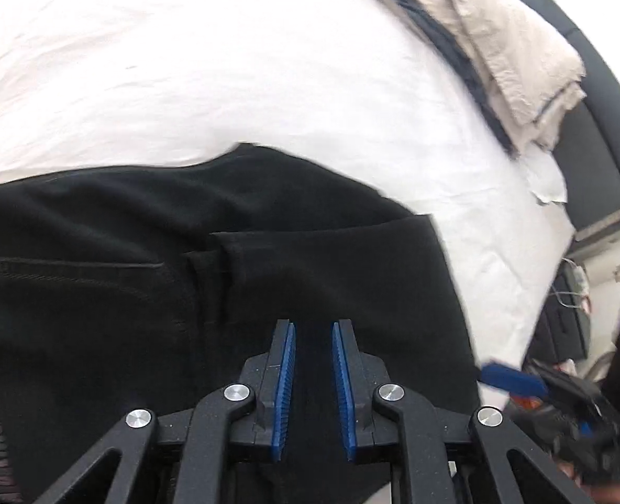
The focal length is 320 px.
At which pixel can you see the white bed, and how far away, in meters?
[164, 66], 0.304 meters

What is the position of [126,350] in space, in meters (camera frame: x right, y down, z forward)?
(-0.127, 0.069, 0.195)

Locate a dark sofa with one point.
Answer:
(599, 134)

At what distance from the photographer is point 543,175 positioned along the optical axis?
1011 mm

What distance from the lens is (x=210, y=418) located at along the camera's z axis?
70mm

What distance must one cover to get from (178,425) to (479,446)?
0.075 meters

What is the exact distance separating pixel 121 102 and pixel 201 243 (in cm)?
17.3

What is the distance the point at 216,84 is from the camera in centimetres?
34.1

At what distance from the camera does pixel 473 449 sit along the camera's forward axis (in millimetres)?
62

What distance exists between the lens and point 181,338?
0.214 m

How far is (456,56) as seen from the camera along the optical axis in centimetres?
77.3

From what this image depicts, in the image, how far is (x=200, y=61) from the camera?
340 mm

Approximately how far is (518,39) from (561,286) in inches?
41.68

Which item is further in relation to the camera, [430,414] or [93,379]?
[93,379]

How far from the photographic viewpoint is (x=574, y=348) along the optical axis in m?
1.085

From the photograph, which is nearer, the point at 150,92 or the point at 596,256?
the point at 150,92

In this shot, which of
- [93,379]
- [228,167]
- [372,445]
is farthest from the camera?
[228,167]

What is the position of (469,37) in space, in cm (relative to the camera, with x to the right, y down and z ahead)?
(46.4, -62.5, 72.3)

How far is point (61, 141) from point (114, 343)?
0.185 meters

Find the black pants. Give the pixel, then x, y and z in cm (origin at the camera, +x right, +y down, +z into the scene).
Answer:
(112, 307), at (-13.8, 3.9, 19.8)
